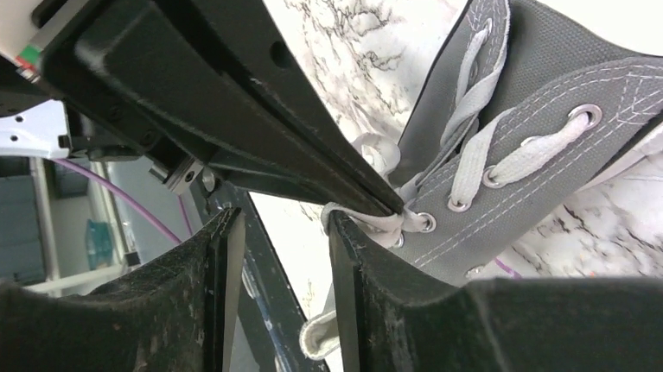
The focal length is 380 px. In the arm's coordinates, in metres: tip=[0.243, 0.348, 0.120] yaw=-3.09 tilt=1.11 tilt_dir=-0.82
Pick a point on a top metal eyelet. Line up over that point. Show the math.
Top metal eyelet: at (588, 109)
Spot straight below the gripper: (438, 185)
Gap right in the picture: about 0.081 m
Gap up in the picture: about 0.040 m
Picture right, in the arm's axes = (cos(yaw), sin(yaw)) = (cos(-3.09), sin(-3.09)) = (-0.999, -0.052)
Picture up, in the arm's axes = (-sin(yaw), cos(yaw)) = (0.052, -0.999)
Move = gap right * picture right + gap up * picture up = 0.081 * (-0.999, -0.052) + 0.040 * (0.052, -0.999) = (-0.079, -0.044) m
New position = tip + move = (0.243, 0.348) + (-0.079, -0.044) = (0.164, 0.304) m
Length of the move = sqrt((-0.079)^2 + (-0.044)^2) = 0.090 m
Already lined up (within 0.02 m)? 0.090 >= 0.02, so no
